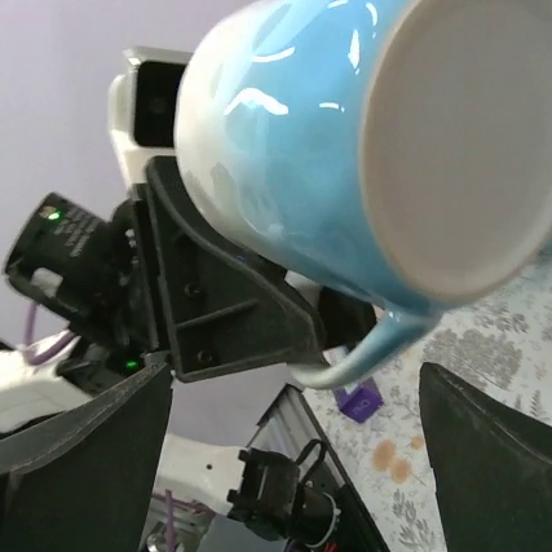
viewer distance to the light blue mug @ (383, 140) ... 94 millimeters.
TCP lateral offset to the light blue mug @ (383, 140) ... Right 17 millimeters.
